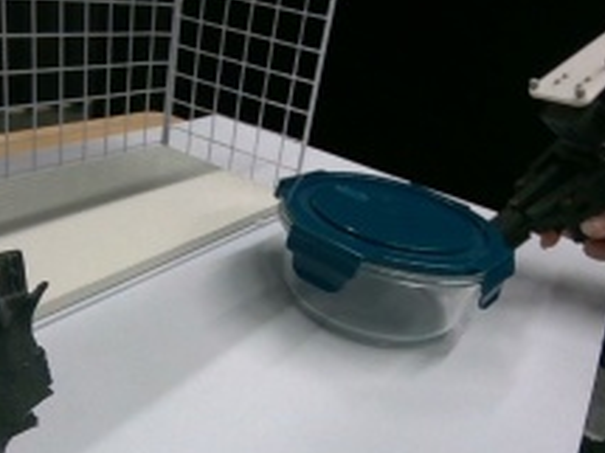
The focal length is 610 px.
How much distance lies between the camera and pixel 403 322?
380mm

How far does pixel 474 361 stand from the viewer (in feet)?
1.268

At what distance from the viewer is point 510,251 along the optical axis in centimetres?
41.8

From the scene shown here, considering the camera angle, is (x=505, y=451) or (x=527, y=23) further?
(x=527, y=23)

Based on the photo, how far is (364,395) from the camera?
333 millimetres

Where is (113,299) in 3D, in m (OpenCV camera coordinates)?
(-0.116, 0.045, 0.367)

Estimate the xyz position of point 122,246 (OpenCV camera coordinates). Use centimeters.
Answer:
(-12.1, 1.3, 40.4)

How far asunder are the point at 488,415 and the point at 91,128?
19.72 inches

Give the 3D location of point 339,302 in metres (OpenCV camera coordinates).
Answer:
(0.022, 0.048, 0.382)

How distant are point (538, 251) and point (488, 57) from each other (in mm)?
640

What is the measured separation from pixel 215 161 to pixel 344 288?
1.008 feet

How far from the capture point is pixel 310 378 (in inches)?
13.27

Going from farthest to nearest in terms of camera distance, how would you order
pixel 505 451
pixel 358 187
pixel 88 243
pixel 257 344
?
pixel 358 187
pixel 88 243
pixel 257 344
pixel 505 451

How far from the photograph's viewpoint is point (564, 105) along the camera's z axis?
43.0cm

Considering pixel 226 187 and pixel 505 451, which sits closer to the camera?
pixel 505 451

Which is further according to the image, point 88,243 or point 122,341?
point 88,243

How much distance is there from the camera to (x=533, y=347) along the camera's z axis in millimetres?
420

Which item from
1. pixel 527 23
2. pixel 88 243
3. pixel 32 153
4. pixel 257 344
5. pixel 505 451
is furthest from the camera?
pixel 527 23

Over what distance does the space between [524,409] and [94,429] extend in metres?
0.237

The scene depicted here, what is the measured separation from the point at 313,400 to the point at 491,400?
0.108m

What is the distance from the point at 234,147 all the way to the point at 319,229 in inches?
13.30

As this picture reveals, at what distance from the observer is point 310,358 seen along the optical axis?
13.94 inches

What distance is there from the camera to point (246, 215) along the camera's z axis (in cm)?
49.6
